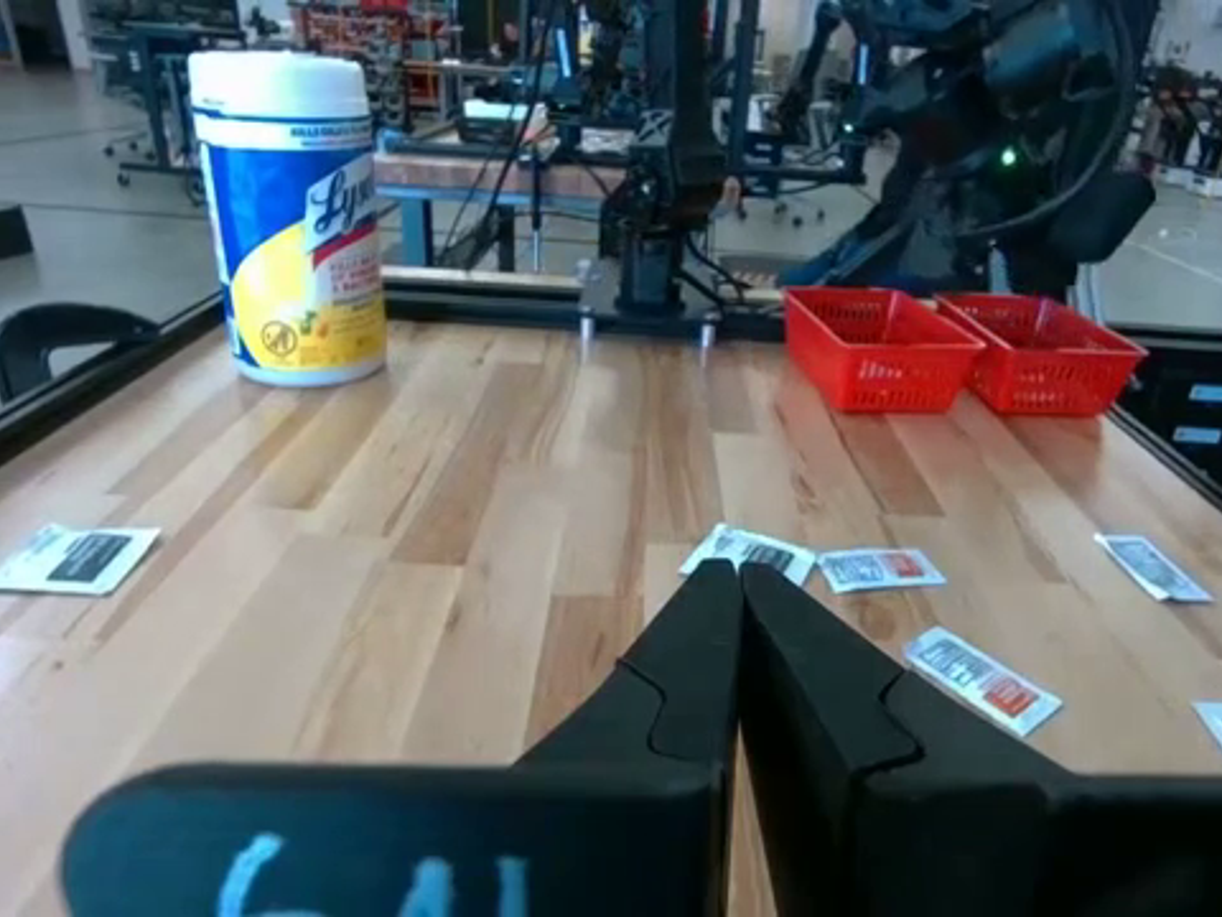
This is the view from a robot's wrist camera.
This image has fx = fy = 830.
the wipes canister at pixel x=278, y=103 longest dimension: 209 mm
